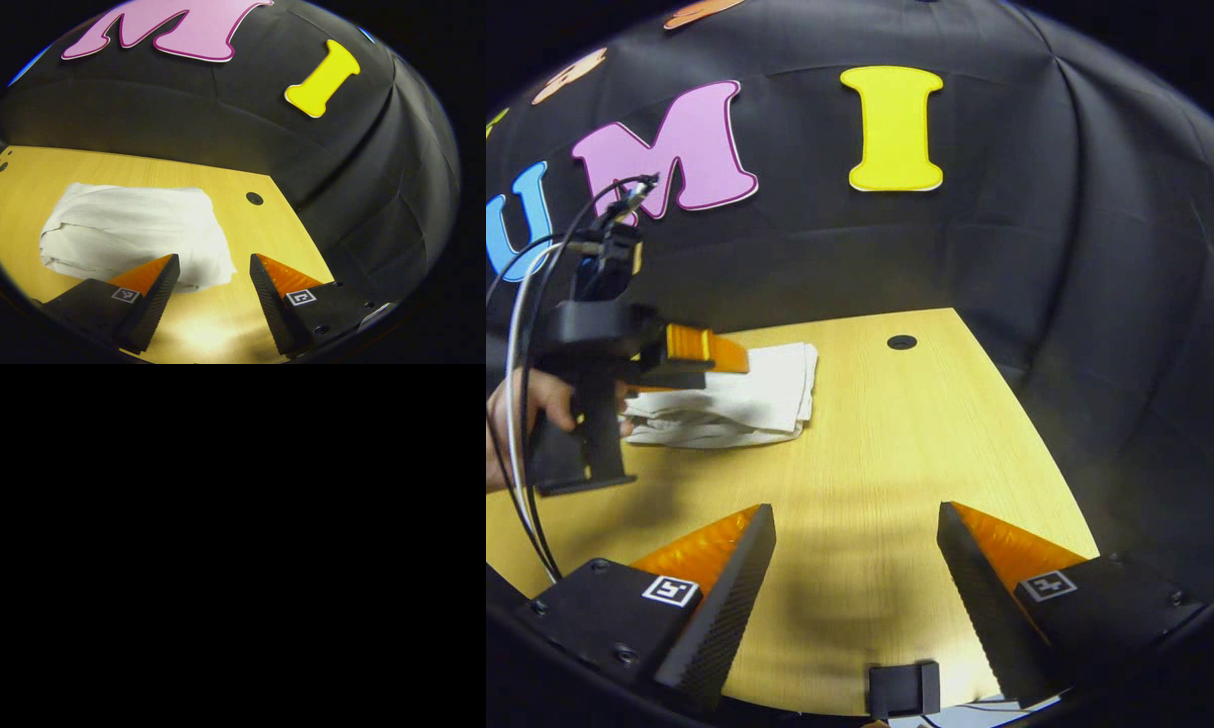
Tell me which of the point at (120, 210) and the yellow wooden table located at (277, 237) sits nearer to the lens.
It's the point at (120, 210).
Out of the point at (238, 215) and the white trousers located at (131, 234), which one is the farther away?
The point at (238, 215) lies farther out.
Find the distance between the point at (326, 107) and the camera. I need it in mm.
344mm, roughly.
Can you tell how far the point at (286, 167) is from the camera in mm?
I'd estimate 523mm.
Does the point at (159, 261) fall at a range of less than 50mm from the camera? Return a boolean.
false
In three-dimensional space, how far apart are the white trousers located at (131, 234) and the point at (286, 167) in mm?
It comes to 479mm.
